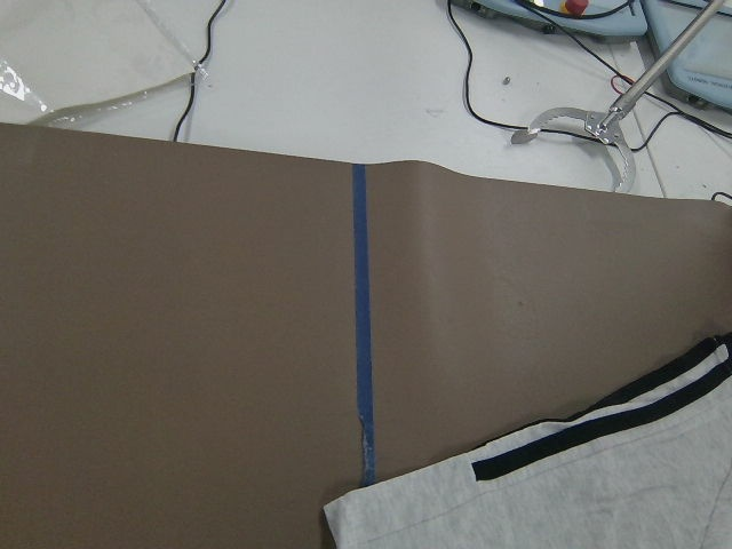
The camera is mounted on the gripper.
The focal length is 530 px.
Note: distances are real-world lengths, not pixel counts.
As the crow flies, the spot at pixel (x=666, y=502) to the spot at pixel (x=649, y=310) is 6 inches.
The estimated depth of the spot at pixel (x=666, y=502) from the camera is 14 inches.
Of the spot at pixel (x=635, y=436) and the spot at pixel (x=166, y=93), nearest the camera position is the spot at pixel (x=635, y=436).
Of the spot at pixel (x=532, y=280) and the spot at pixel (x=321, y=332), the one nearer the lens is the spot at pixel (x=321, y=332).
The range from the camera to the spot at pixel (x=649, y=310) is 16 inches.
